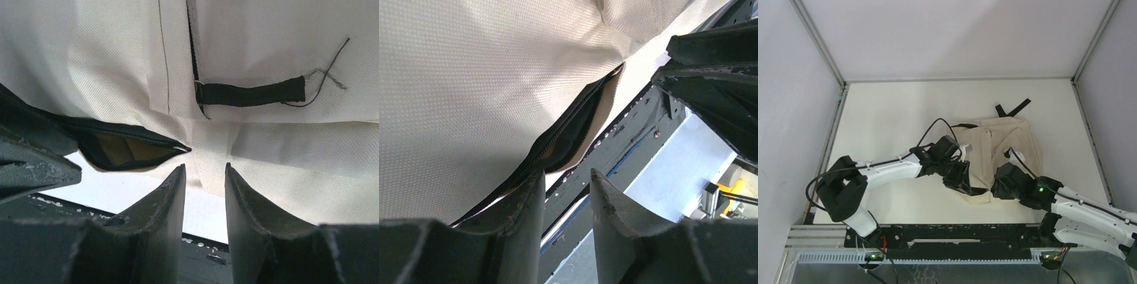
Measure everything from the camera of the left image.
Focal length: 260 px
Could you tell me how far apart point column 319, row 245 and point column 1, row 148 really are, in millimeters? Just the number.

155

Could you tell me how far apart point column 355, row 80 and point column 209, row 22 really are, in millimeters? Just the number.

71

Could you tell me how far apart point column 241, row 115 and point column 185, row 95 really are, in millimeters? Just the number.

31

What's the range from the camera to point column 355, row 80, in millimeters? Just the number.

102

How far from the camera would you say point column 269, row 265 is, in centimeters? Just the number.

5.2

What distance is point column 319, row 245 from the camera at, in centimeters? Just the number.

3.3

